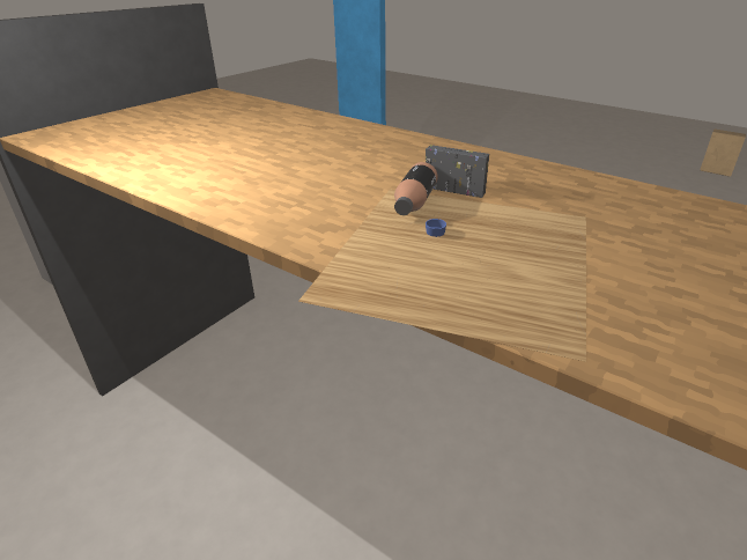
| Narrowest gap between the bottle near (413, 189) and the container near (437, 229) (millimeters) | 35 |
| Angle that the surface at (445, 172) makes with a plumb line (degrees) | 0 |
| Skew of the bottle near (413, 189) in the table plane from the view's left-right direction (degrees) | 71 |
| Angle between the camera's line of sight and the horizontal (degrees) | 35 |
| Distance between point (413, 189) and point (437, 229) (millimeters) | 97 |
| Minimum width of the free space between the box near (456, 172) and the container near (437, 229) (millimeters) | 146 |
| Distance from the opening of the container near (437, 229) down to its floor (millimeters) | 14 |
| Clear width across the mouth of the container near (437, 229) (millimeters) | 32 |
